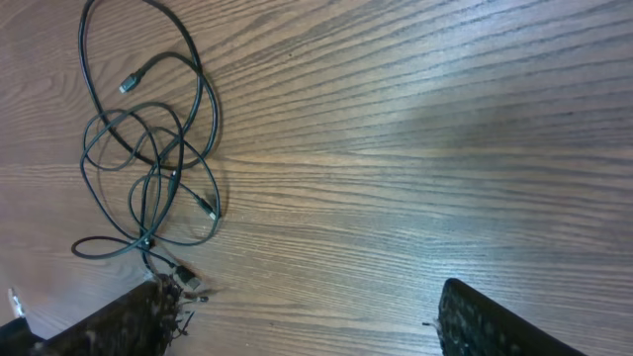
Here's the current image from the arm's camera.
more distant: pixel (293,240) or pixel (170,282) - pixel (170,282)
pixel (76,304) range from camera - 61 cm
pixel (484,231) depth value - 24 cm
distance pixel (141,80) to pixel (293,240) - 24 cm
